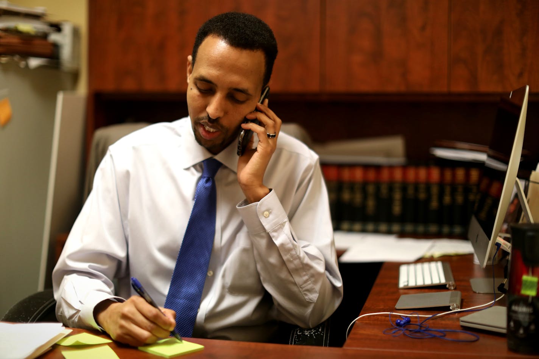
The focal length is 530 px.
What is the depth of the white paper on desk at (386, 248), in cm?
194.6
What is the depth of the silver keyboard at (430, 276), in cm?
148.4
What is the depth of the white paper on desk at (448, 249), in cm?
194.3
